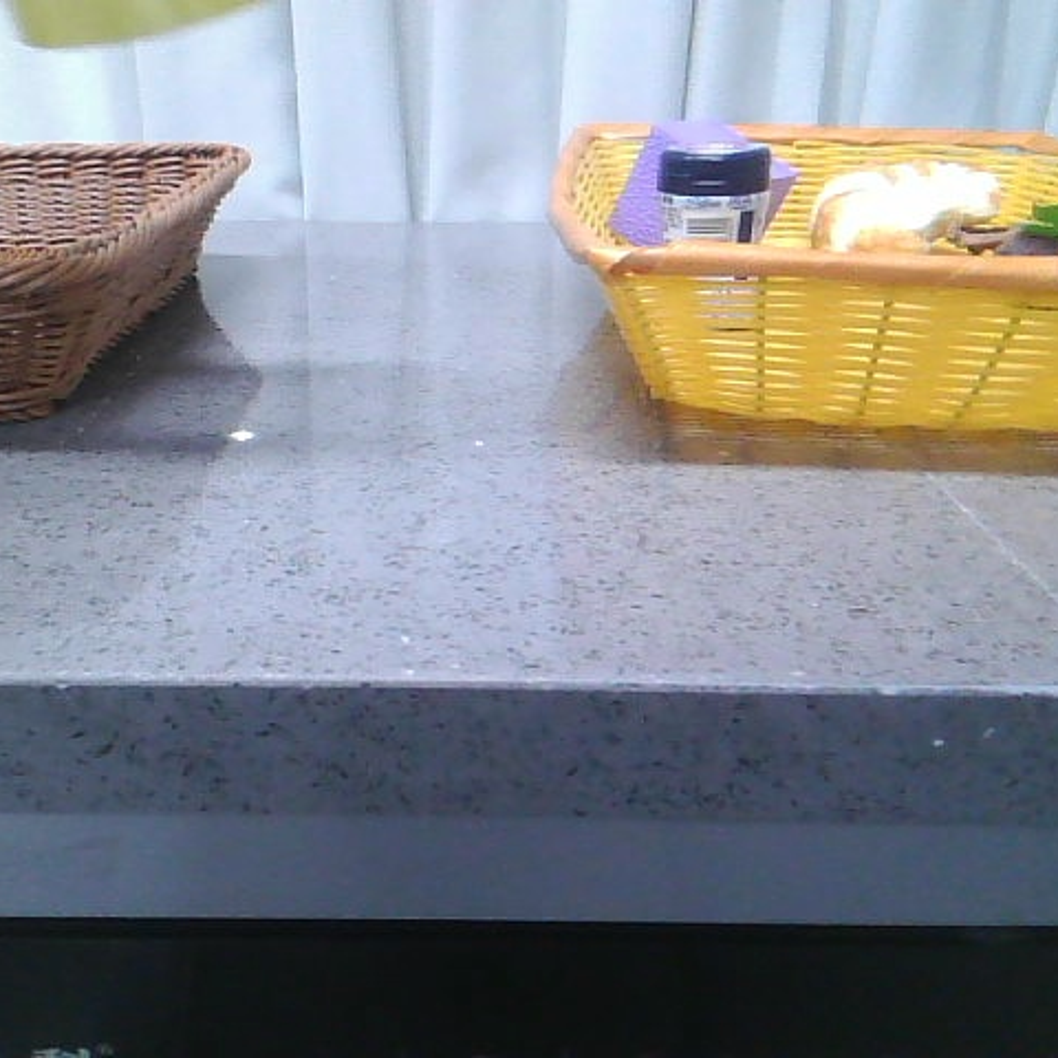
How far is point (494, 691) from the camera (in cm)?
25.1
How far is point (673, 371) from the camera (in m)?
0.365
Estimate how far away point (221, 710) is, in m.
0.254
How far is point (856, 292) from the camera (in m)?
0.333
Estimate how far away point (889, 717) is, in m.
0.251
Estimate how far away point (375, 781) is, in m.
0.261
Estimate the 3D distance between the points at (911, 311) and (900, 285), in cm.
1.4
